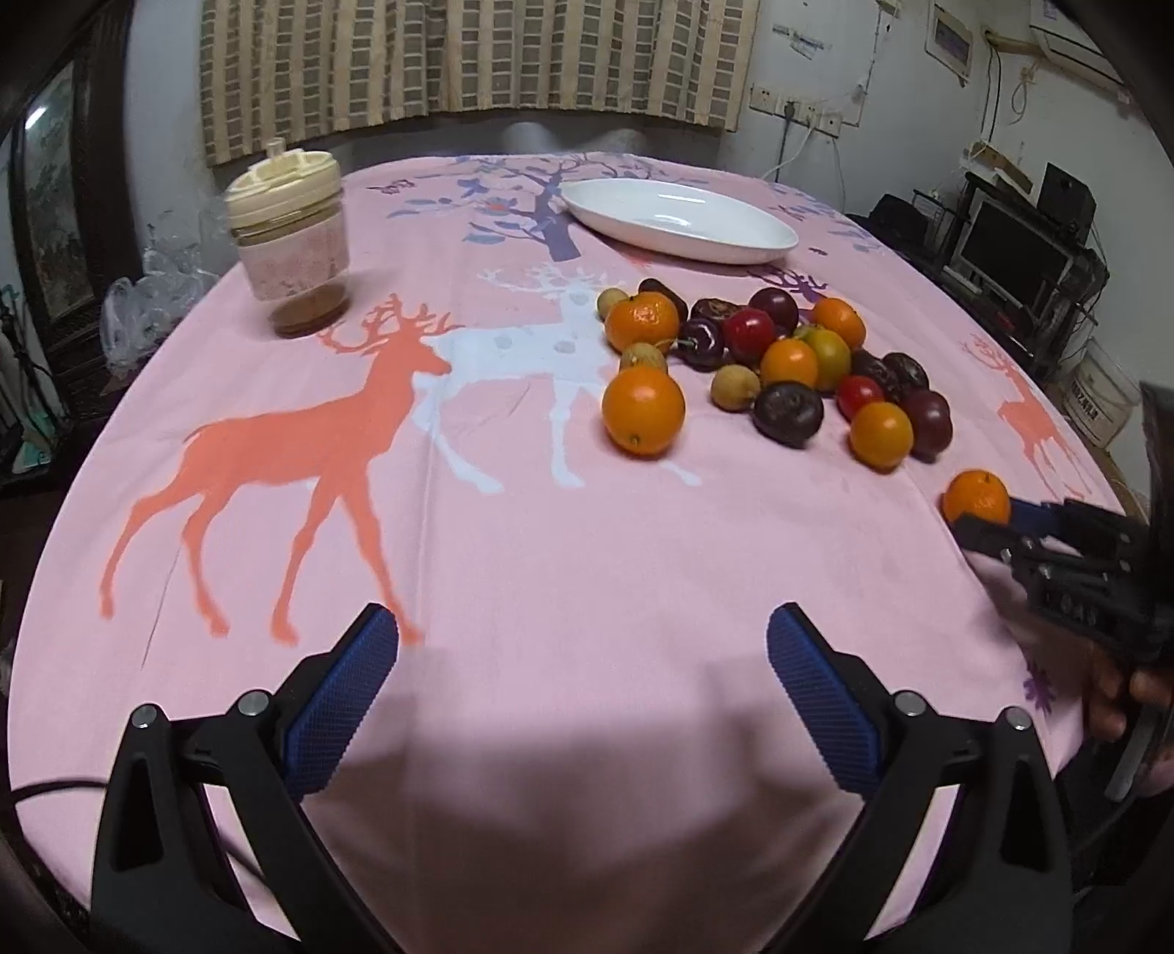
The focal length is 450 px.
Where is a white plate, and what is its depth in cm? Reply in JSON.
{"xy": [662, 216], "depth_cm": 45.5}
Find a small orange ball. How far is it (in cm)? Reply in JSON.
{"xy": [642, 405], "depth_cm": 18.5}
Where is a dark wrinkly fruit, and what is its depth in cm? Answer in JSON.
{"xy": [789, 412], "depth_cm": 20.5}
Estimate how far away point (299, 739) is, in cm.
5.8
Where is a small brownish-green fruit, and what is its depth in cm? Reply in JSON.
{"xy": [735, 385], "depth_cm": 22.0}
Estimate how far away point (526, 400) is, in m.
0.219
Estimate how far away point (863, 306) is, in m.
0.361
